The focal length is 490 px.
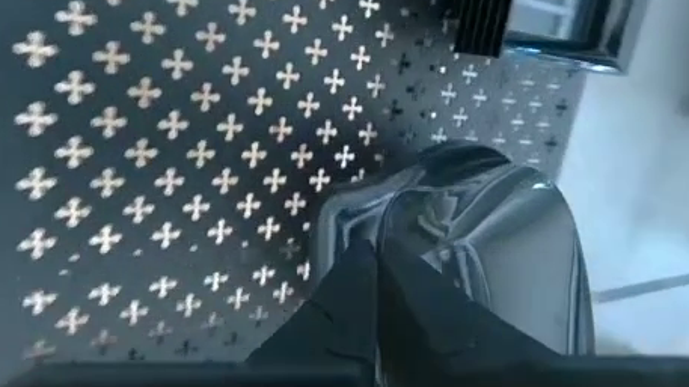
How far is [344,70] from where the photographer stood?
151 mm

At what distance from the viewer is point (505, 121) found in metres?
0.196

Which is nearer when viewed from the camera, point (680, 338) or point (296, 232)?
point (296, 232)

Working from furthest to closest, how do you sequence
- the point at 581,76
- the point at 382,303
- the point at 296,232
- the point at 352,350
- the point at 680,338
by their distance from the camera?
the point at 680,338, the point at 581,76, the point at 296,232, the point at 382,303, the point at 352,350

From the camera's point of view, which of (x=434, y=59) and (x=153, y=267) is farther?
(x=434, y=59)

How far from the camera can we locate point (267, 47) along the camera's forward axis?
5.32 inches

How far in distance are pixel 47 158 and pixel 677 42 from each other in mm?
2473

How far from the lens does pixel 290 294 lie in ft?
0.554

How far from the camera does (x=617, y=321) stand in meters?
2.560

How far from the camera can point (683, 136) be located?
229.9cm

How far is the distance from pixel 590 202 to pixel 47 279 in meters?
2.241

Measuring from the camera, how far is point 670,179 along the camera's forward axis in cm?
236.8

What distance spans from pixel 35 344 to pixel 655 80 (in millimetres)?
2390

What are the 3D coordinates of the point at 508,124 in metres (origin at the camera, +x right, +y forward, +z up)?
(0.066, 0.197, 0.028)

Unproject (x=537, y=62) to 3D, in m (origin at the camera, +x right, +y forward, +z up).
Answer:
(0.076, 0.194, 0.052)

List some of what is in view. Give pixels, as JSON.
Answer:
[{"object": "mini plate", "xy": [492, 249]}]

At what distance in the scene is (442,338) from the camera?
0.066m

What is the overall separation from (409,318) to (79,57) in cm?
9.5
